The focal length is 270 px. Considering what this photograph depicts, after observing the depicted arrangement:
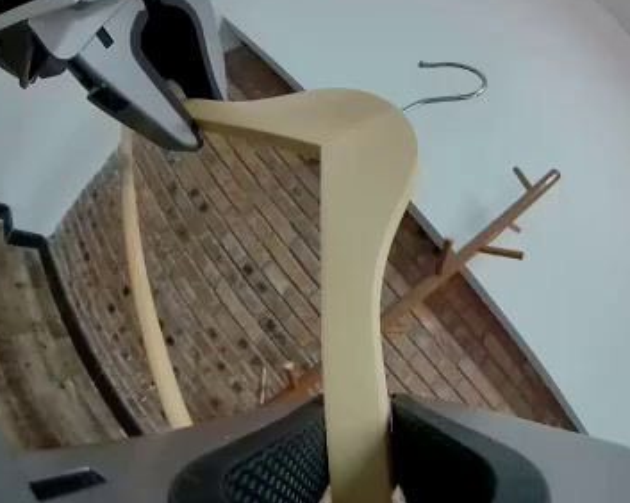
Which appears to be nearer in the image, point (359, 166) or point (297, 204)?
point (359, 166)

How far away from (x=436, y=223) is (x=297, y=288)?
0.48 metres

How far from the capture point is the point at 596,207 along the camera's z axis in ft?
1.92

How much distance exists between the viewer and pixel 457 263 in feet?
1.66

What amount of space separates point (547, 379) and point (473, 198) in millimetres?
631

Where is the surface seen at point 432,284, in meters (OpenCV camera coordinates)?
(0.239, 0.068, 0.512)

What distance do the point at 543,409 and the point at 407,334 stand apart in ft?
2.03

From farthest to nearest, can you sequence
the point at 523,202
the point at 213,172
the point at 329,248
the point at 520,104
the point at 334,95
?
1. the point at 213,172
2. the point at 520,104
3. the point at 523,202
4. the point at 334,95
5. the point at 329,248

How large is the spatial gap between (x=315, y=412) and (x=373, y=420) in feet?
0.07

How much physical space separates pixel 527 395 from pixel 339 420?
41.12 inches

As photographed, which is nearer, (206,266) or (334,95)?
(334,95)

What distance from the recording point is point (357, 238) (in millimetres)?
108

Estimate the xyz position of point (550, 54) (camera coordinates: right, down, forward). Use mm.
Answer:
(874, -805, 666)

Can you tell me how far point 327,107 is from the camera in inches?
5.30

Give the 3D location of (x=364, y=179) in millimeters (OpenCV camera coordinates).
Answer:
(21, -32, 115)

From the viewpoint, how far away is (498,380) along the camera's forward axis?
72.2 centimetres

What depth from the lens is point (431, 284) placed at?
51.3 centimetres

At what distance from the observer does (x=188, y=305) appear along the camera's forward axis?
0.95m

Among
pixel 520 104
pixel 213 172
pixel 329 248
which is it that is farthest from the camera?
pixel 213 172

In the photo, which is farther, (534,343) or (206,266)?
(206,266)

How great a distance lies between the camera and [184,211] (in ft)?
3.28

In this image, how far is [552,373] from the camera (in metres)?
0.57

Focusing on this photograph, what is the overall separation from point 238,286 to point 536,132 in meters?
1.13
